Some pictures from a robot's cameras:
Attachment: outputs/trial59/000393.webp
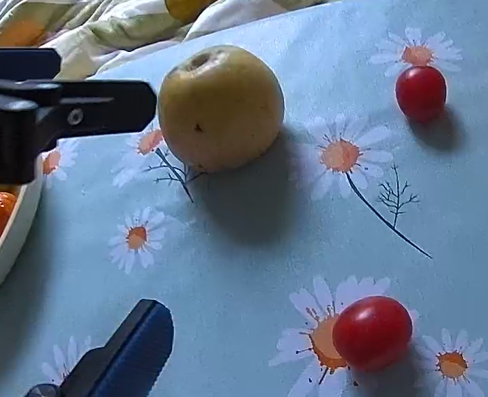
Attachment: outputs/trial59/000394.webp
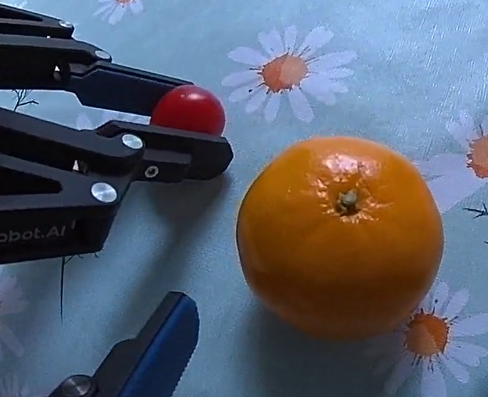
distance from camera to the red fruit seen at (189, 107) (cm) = 15.6
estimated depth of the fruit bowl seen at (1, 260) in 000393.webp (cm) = 23.7
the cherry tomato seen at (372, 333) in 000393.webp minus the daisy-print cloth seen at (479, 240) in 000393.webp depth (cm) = -2.7
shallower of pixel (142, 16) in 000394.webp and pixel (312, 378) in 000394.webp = pixel (312, 378) in 000394.webp
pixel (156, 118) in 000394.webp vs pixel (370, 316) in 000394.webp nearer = pixel (370, 316) in 000394.webp
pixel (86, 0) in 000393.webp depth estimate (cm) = 83.3
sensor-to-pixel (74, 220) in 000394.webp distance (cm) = 9.6
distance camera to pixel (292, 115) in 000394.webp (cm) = 17.3
